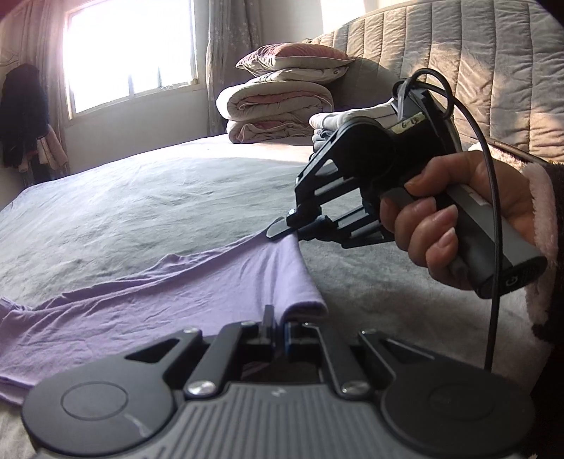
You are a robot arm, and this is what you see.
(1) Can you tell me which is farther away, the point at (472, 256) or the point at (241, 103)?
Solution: The point at (241, 103)
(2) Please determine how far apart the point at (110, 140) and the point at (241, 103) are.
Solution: Around 1.86 metres
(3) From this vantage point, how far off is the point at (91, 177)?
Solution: Around 0.98 metres
